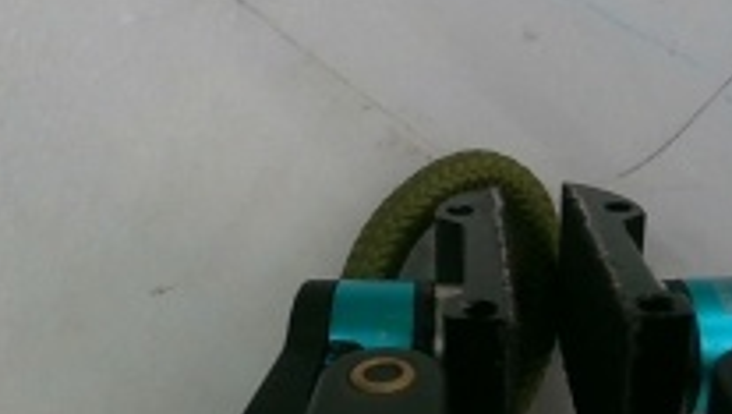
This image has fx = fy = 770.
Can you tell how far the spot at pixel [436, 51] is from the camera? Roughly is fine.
12 centimetres.
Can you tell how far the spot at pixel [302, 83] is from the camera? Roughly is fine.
12 centimetres.
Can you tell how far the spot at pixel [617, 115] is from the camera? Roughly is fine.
12 centimetres.
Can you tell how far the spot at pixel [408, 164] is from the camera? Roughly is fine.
12 centimetres.
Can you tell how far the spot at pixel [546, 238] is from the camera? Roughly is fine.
9 centimetres.
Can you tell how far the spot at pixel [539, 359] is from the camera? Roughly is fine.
9 centimetres.
